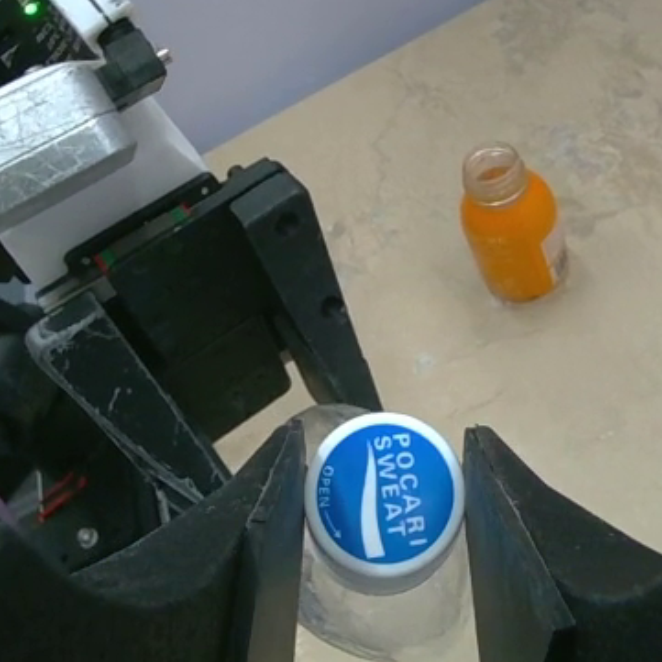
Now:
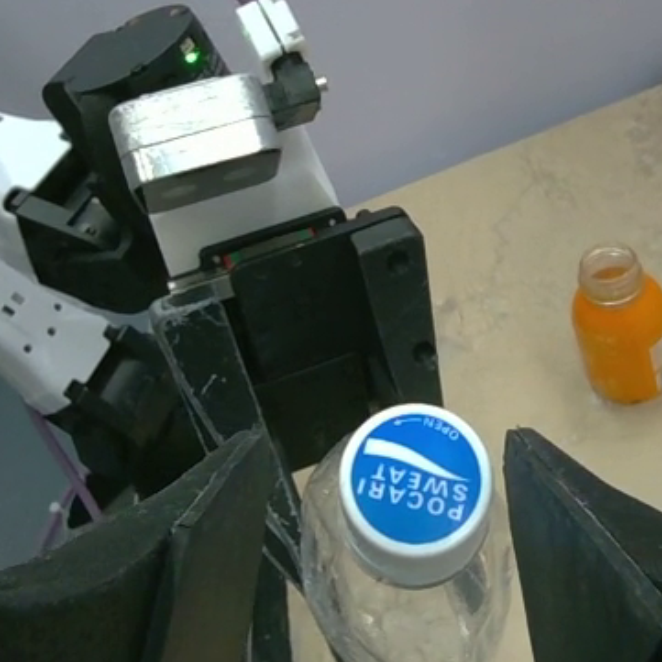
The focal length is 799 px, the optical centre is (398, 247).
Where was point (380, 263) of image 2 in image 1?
moved
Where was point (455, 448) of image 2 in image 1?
moved
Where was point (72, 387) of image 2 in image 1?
out of view
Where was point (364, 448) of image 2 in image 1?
moved
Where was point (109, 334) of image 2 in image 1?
out of view
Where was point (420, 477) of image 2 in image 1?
moved
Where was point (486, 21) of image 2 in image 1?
out of view
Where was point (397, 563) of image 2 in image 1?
moved
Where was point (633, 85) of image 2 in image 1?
out of view
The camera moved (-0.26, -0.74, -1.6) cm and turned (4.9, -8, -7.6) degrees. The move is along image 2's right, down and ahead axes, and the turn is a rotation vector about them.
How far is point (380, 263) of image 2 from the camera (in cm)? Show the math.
In image 1: it moved, so can't triangulate
Depth ≈ 25.2 cm
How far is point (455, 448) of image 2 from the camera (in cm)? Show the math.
In image 1: it moved, so can't triangulate
Depth ≈ 15.2 cm
